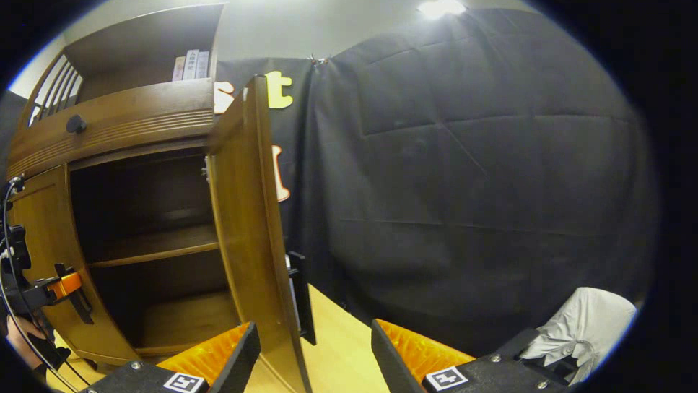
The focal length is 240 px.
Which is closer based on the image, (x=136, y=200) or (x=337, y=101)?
(x=136, y=200)

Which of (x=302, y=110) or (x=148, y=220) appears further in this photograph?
(x=302, y=110)

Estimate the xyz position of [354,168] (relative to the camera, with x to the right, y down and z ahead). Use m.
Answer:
(0.023, -0.133, 0.972)

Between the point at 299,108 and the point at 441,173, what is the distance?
81.8 centimetres

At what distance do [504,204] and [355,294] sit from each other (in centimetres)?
76.9

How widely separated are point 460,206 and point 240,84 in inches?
44.67

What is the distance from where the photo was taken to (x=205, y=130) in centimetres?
31.9

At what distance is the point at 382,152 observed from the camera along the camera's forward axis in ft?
2.884

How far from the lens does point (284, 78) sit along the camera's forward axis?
43.20 inches

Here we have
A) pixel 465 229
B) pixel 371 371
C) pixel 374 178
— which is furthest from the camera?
pixel 374 178

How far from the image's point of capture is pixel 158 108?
26.1 centimetres

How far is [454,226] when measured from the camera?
2.221 ft

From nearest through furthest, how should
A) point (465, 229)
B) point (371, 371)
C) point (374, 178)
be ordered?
point (371, 371)
point (465, 229)
point (374, 178)

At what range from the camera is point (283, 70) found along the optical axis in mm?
1100

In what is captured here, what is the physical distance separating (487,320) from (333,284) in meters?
0.777

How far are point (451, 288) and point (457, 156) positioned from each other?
477 mm

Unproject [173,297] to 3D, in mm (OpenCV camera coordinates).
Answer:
(-576, 370, 534)

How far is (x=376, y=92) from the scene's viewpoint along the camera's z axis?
0.892 m

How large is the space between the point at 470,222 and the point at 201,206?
2.776 feet

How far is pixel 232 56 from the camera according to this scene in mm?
934

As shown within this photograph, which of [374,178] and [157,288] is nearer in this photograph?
[157,288]

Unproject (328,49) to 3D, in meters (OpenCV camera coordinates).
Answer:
(-0.080, -1.058, 1.180)

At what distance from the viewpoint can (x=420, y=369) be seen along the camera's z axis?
0.241ft
